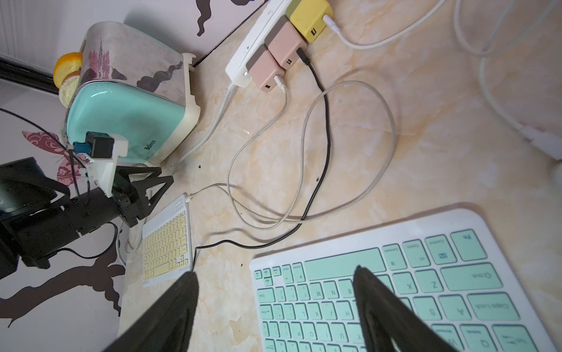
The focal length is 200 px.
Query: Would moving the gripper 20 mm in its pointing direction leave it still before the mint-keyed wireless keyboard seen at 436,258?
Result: yes
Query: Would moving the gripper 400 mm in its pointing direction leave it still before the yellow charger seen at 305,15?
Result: no
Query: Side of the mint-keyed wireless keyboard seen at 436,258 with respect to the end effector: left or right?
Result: Right, I think.
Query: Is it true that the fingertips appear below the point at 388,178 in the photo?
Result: Yes.
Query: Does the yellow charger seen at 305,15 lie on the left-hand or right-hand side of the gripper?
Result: The yellow charger seen at 305,15? right.
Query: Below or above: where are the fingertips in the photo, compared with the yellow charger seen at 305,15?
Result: In the photo, the fingertips are below the yellow charger seen at 305,15.
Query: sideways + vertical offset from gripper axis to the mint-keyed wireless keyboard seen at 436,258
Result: It's 128 mm right and 41 mm down.
